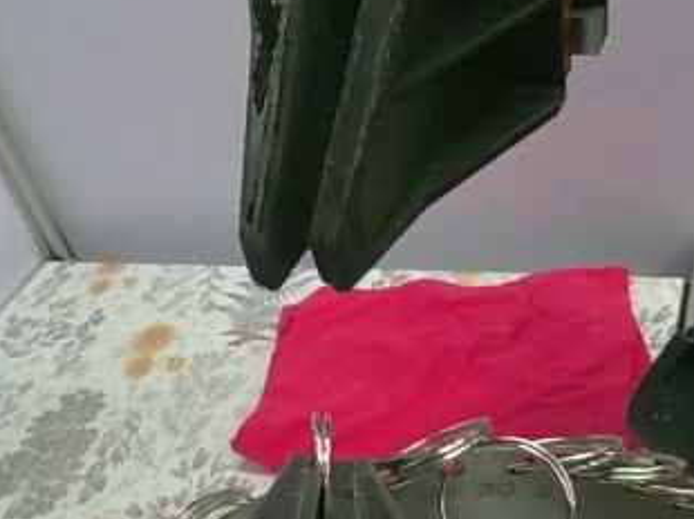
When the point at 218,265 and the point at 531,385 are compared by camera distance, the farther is the point at 218,265.
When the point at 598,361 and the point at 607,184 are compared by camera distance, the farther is the point at 607,184.
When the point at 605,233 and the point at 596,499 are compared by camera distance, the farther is the point at 605,233.
